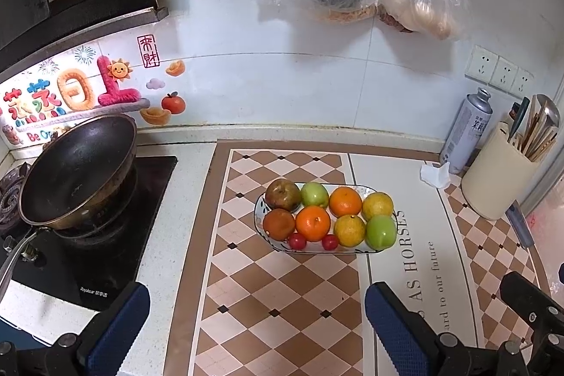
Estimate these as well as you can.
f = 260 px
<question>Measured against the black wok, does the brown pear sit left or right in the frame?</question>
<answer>Right</answer>
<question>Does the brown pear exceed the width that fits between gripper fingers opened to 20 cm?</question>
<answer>No</answer>
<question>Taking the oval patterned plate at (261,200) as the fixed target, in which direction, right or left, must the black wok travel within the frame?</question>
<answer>Right</answer>
